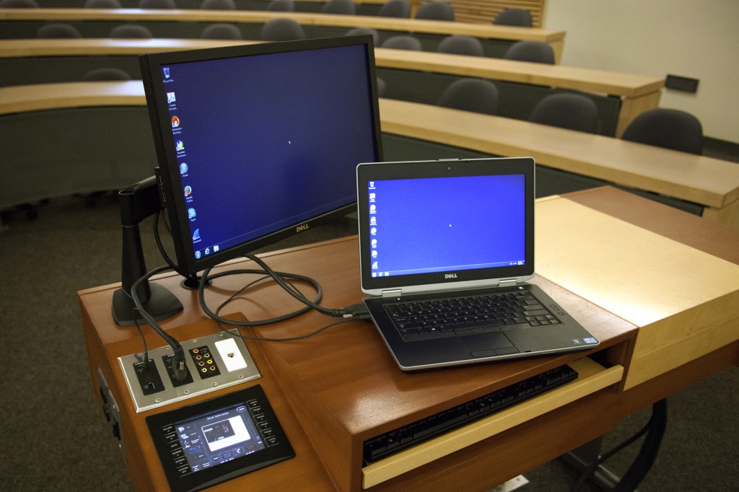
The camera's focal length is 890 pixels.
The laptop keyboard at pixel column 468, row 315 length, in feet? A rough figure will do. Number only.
1
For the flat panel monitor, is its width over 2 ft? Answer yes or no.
no
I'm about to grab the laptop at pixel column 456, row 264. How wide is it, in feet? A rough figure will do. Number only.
1
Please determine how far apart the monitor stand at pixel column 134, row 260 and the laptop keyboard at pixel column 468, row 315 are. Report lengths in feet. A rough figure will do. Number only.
2
